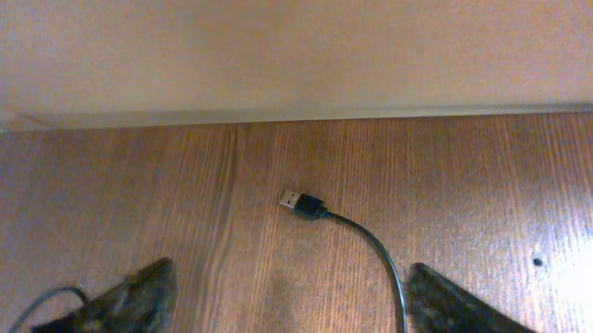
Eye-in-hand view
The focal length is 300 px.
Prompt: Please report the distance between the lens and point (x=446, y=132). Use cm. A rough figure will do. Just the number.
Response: 20

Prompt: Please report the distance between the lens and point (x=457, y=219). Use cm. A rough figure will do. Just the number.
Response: 19

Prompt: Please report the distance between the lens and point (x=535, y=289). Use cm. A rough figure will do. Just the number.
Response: 16

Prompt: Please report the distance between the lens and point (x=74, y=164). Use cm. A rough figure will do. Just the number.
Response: 32

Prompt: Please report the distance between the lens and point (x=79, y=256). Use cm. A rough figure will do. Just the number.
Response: 28

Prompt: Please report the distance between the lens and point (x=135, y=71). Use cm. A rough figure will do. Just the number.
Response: 24

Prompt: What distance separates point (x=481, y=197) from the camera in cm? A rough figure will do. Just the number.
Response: 19

